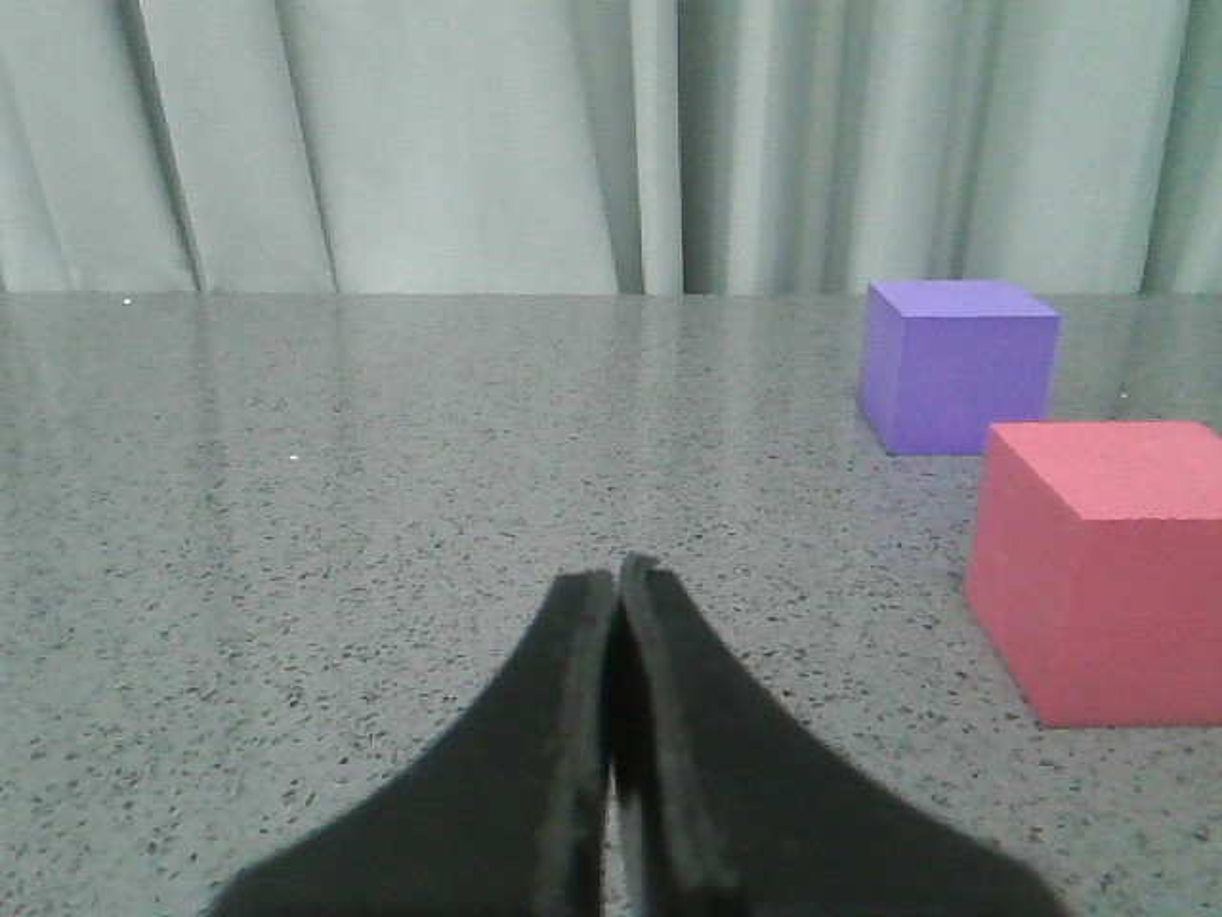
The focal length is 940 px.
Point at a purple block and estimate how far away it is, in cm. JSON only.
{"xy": [957, 352], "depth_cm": 37.5}
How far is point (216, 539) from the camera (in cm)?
33.2
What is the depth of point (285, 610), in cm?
29.0
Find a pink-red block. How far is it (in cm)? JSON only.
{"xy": [1093, 587], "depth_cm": 22.5}
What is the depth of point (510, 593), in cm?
29.7
